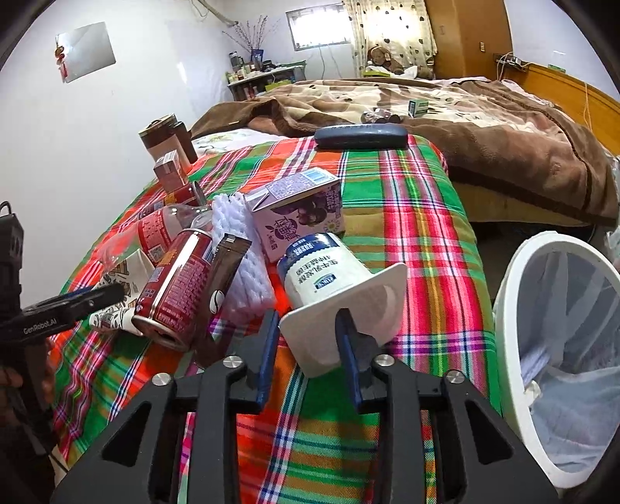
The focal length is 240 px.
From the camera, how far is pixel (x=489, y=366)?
3.9 inches

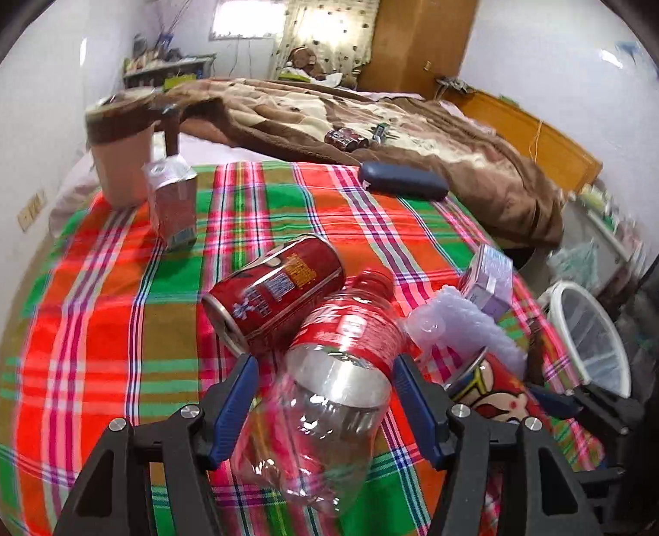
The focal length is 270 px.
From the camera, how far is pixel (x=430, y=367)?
7.0 inches

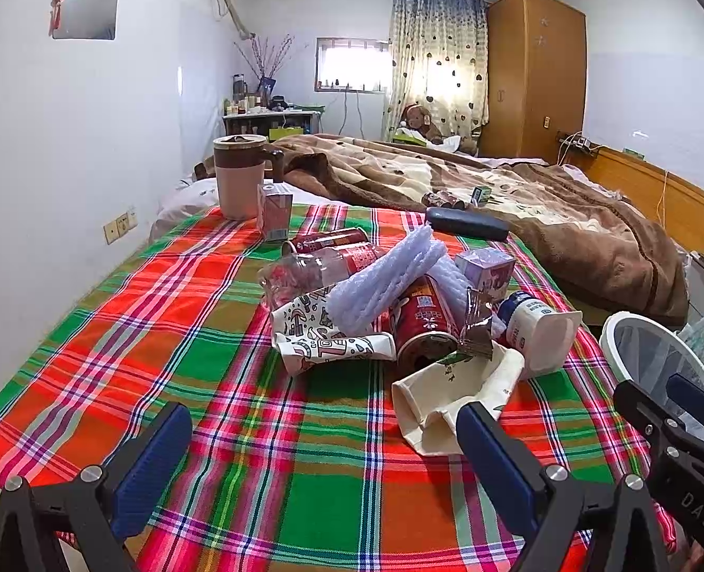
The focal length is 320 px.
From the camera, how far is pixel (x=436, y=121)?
98.9 inches

